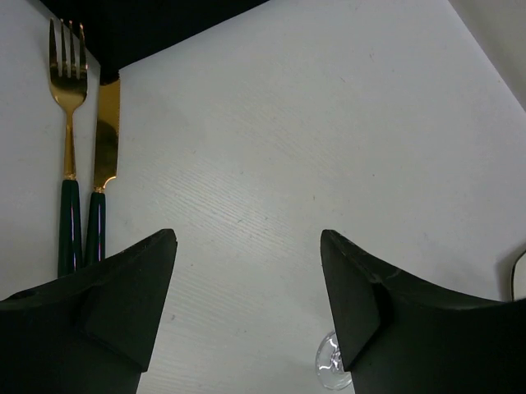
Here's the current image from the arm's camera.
How far off are the gripper fingertips from the gold fork @ 67,91?
=> 18.3 centimetres
